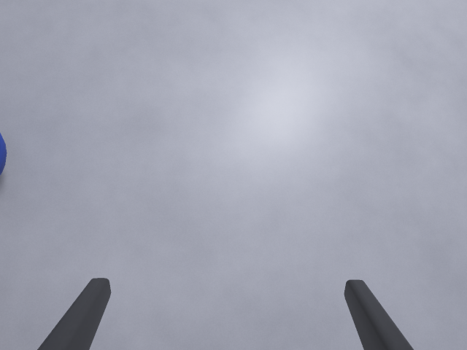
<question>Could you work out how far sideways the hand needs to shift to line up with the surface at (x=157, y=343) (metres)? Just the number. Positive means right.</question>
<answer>-0.044</answer>
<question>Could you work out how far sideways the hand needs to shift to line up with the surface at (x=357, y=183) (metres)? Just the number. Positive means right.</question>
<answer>0.098</answer>
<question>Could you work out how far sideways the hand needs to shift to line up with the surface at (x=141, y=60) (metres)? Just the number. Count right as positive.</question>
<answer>-0.069</answer>
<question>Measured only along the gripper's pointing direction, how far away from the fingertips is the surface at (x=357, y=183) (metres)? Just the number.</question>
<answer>0.128</answer>
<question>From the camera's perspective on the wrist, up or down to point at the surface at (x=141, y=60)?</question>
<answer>up</answer>
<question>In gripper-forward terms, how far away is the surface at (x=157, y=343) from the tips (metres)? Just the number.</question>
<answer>0.043</answer>
